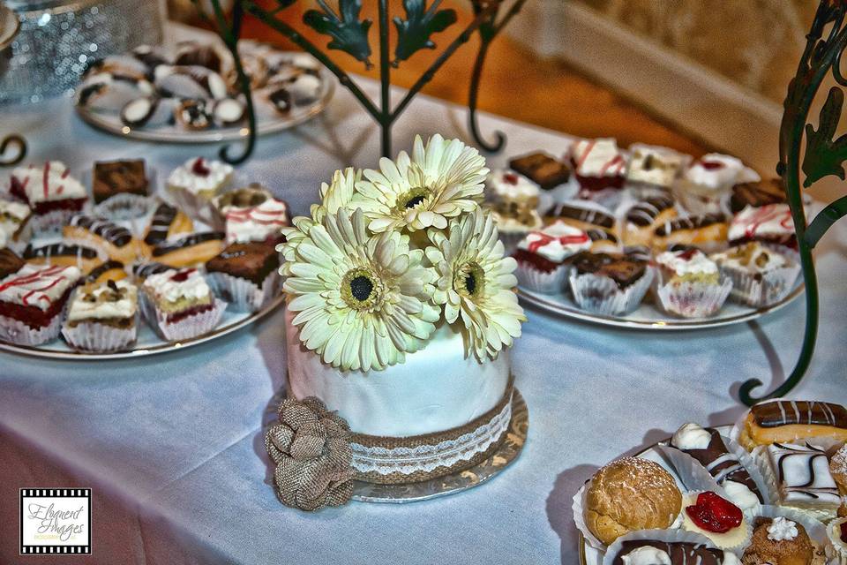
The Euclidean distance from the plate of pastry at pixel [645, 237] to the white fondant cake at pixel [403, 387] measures 44.6 centimetres.
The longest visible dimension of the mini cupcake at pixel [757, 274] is 7.4 centimetres.
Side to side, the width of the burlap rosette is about 5.4 centimetres.
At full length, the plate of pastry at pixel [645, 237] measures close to 28.2 centimetres.
